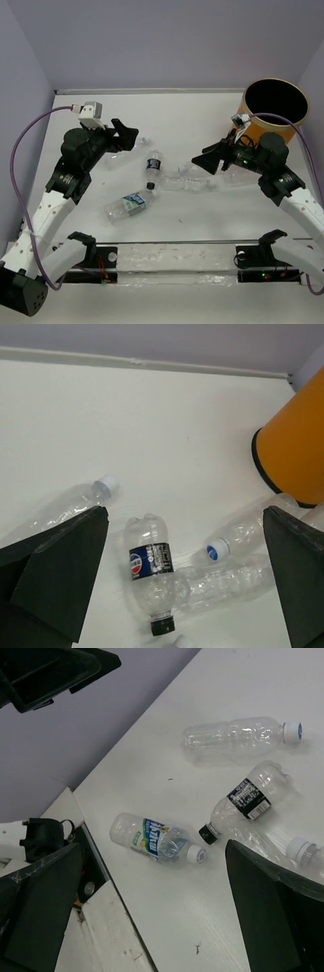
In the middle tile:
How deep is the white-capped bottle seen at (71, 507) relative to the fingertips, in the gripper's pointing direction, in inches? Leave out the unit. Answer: 5.7
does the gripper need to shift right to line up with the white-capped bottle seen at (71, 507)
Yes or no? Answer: No.
